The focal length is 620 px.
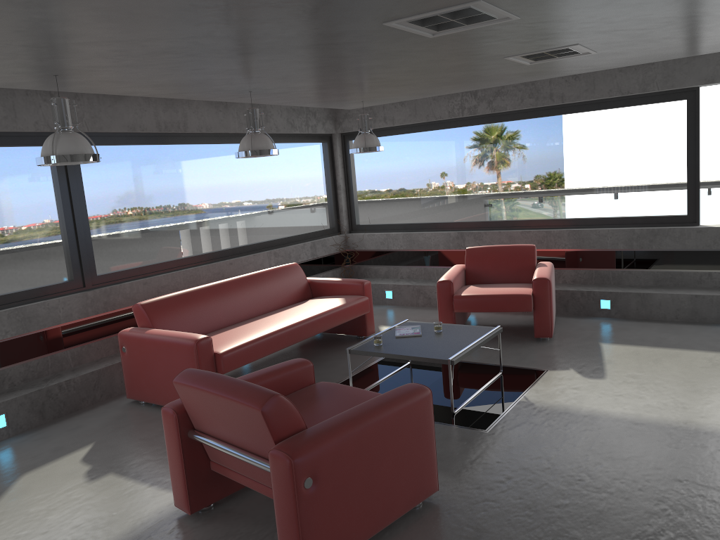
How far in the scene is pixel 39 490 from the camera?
4.06 meters

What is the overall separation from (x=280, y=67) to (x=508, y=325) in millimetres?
4100

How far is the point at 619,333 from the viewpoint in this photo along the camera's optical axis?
643 cm

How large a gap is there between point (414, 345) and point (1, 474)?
3.16m

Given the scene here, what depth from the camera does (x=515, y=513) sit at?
3326 millimetres

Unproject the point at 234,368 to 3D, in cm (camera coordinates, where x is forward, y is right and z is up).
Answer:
(519, -104, -82)

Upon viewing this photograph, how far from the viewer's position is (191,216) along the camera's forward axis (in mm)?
7137

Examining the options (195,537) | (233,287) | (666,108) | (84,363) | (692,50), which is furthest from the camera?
(666,108)

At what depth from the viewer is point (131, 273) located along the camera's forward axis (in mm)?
6421

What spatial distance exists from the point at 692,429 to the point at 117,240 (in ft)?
17.5

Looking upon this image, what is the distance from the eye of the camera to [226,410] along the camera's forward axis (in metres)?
3.10

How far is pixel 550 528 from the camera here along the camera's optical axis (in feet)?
10.4

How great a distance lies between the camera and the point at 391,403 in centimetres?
324

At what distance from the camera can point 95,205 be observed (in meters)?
6.14

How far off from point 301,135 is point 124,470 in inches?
217

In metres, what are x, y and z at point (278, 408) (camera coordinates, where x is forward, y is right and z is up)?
(2.90, -0.38, -0.65)

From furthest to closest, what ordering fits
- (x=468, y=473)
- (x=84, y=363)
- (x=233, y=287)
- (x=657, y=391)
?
(x=233, y=287) → (x=84, y=363) → (x=657, y=391) → (x=468, y=473)

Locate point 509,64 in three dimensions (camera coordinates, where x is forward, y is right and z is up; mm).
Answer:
(5169, 1239, 1705)

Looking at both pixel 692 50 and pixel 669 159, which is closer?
pixel 692 50

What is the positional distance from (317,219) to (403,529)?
624 centimetres

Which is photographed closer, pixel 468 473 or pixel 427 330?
pixel 468 473

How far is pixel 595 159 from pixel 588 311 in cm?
181
